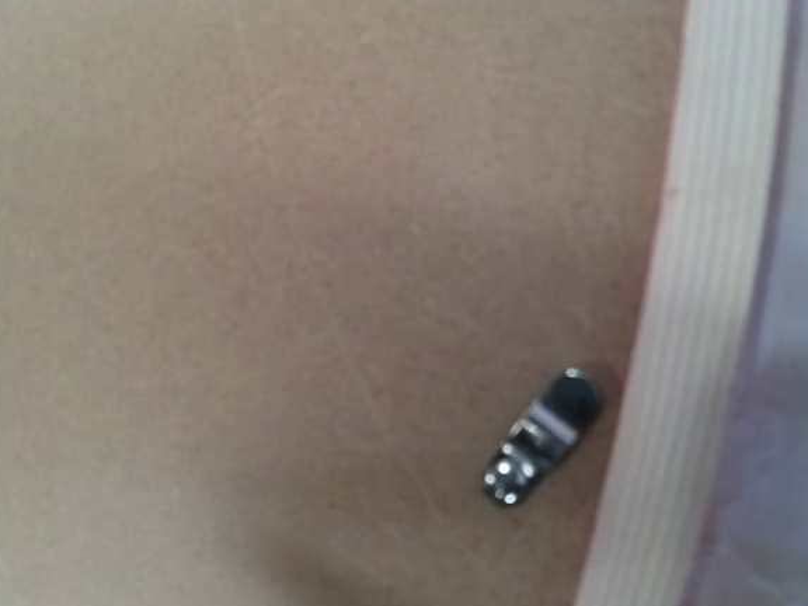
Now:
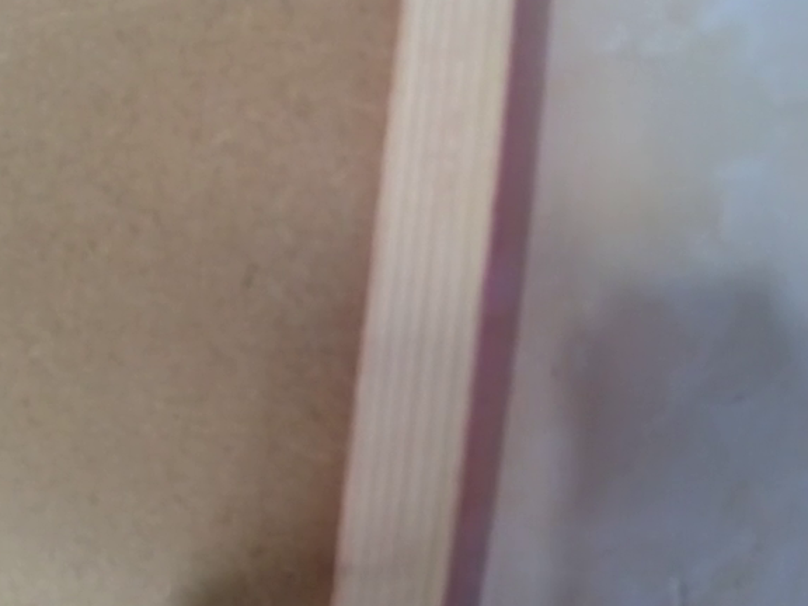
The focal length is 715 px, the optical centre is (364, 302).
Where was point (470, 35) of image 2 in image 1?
out of view
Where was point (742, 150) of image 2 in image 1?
out of view
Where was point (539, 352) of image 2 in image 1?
out of view
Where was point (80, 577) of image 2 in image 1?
[387, 248]
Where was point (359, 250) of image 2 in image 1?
out of view
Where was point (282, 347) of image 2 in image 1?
[609, 20]
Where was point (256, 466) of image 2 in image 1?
[581, 124]
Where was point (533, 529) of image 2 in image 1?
out of view
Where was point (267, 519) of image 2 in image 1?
[589, 174]
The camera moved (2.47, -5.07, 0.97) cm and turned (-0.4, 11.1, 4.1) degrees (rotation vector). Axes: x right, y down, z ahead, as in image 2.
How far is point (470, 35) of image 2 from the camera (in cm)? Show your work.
Same point in image 1: out of view, so can't triangulate
Depth by eye: about 8.2 cm
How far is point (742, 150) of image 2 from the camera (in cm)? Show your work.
Same point in image 1: out of view, so can't triangulate
Depth by eye: about 9.4 cm
